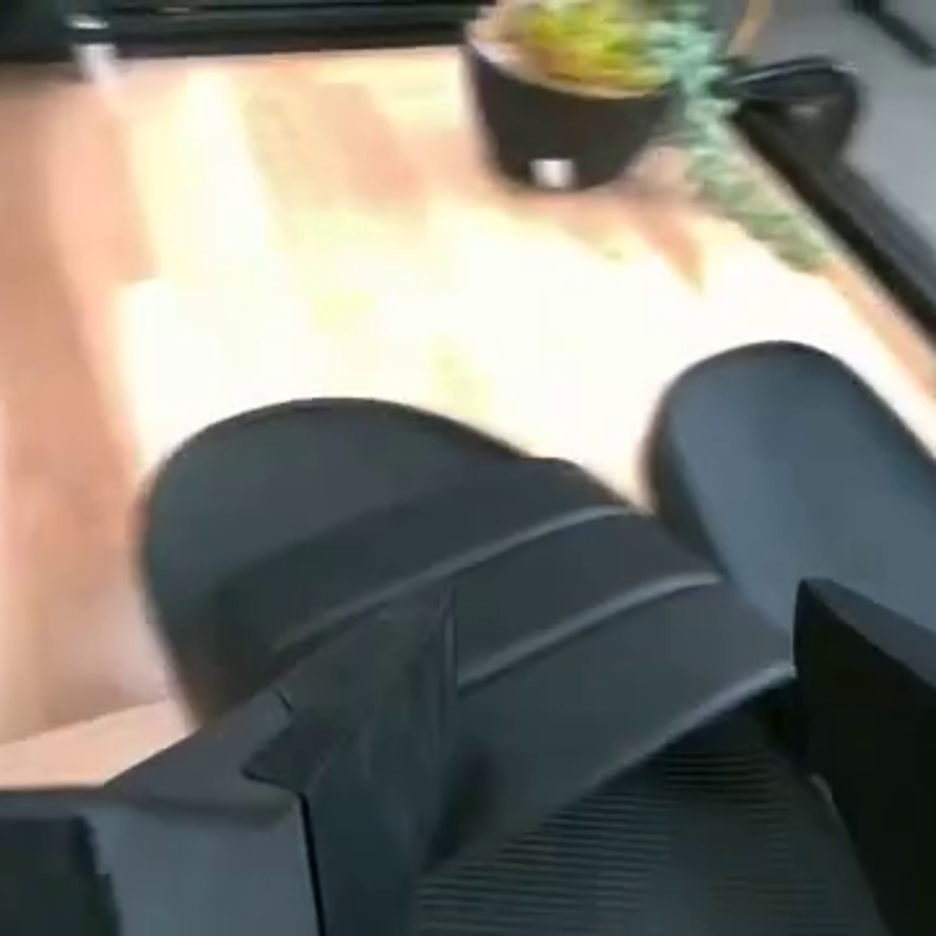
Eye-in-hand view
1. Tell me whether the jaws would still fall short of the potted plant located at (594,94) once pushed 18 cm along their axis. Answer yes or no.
Yes.
